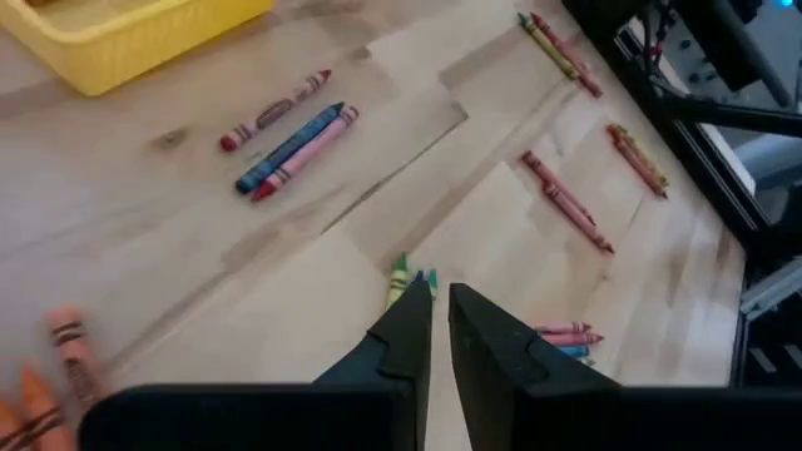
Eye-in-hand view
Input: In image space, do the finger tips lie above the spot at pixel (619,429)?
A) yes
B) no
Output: A) yes
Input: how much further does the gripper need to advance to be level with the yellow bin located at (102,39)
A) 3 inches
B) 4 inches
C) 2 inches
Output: A) 3 inches
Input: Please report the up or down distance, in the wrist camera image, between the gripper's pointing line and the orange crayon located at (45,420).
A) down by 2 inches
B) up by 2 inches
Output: A) down by 2 inches
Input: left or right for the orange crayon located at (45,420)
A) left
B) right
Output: A) left
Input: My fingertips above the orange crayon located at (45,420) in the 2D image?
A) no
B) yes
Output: B) yes
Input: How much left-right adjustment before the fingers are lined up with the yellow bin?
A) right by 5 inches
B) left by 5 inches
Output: B) left by 5 inches
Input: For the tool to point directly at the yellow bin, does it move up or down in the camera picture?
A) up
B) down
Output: A) up
